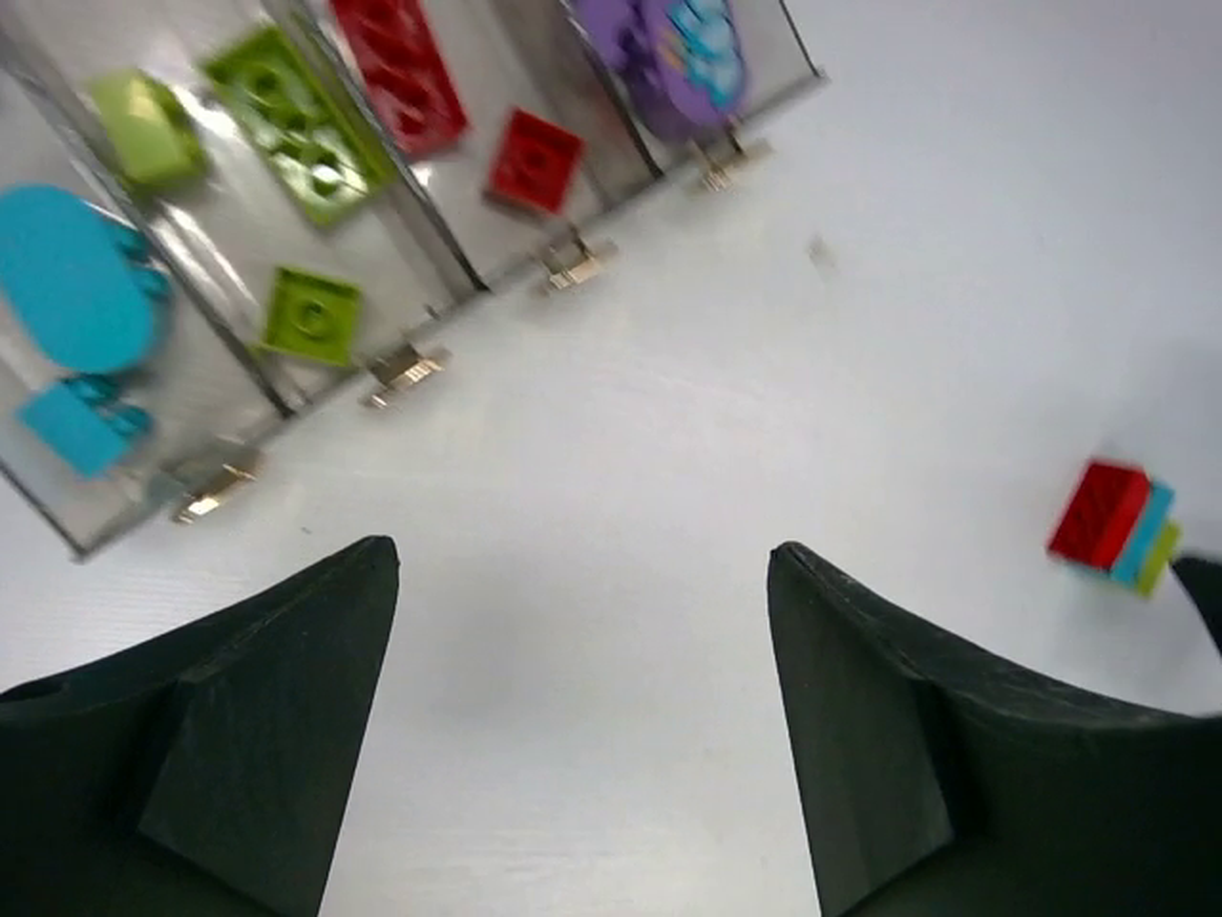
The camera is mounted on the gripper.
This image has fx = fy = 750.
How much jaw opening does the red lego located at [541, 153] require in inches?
approximately 1.1 in

